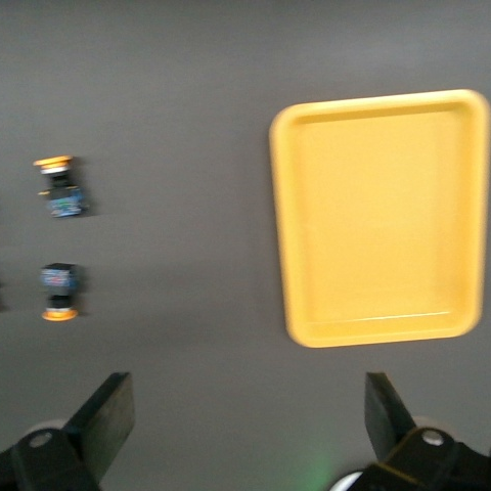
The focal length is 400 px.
Ignore everything else; how wide is the yellow tray? Measure in cm. Digits only.

27.2

Distance of the yellow tray from the lens? Measure in cm. Digits only.

52.9

